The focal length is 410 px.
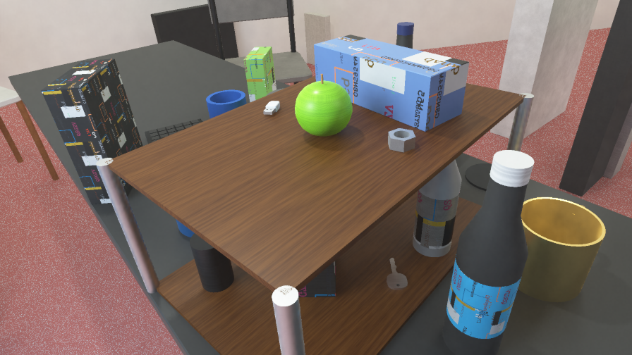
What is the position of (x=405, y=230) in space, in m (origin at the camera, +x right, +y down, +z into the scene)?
(0.132, 0.079, 0.600)

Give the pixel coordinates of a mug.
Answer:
(556, 260)

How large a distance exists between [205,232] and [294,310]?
106mm

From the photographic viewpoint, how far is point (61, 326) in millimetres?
1308

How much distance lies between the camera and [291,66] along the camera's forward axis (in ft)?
6.47

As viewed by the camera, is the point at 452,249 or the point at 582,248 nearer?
the point at 582,248

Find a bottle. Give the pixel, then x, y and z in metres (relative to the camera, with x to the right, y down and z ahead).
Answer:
[489, 261], at (0.152, 0.074, 0.354)

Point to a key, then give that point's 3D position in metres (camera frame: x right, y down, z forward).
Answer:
(396, 278), at (0.102, 0.130, 0.519)

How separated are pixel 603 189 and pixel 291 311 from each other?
196.6 centimetres

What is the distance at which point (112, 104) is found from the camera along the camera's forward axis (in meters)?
0.70

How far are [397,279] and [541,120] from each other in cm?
211.5

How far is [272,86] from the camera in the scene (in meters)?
0.90

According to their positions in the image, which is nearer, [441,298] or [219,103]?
[441,298]

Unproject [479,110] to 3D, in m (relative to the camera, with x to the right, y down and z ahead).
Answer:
(0.198, -0.082, 0.492)

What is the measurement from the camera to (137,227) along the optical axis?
0.48 m

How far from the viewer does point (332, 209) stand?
1.121ft

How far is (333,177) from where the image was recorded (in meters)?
0.38

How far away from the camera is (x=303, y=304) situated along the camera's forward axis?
0.50 m

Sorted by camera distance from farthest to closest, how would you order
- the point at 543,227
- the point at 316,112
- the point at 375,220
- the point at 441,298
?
the point at 543,227, the point at 441,298, the point at 316,112, the point at 375,220

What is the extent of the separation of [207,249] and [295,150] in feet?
0.54
